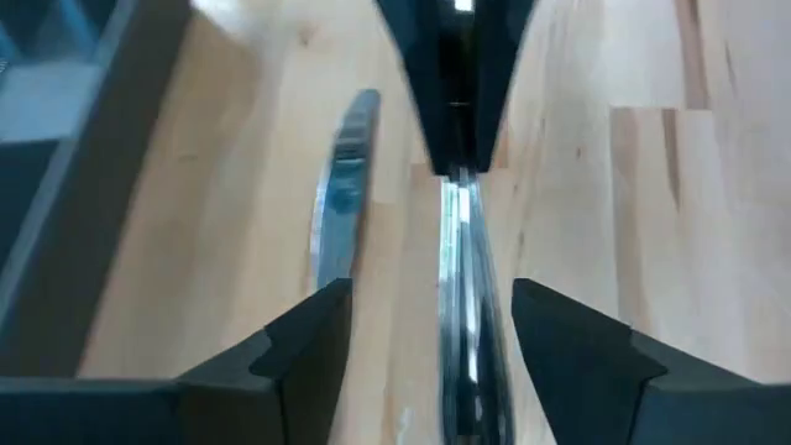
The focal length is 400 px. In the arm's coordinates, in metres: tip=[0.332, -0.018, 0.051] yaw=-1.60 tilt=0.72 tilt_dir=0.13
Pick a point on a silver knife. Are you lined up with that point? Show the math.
Silver knife: pixel (339, 209)
Going straight down, the gripper lands at: (443, 321)
Error right in the image ~ -0.045 m
Error up in the image ~ 0.051 m
Image right, in the arm's axes = (cos(yaw), sin(yaw)) = (cos(-1.60), sin(-1.60)) = (-0.029, -1.000)
Image up, in the arm's axes = (-sin(yaw), cos(yaw)) = (1.000, -0.029)
Move = error right * image right + error up * image up = -0.045 * (-0.029, -1.000) + 0.051 * (1.000, -0.029) = (0.052, 0.044) m
Target = tip + move = (0.332, -0.018) + (0.052, 0.044) = (0.384, 0.026) m
Distance to move = sqrt(0.052**2 + 0.044**2) = 0.068 m
Lined up (within 0.02 m)? 0.068 >= 0.02, so no
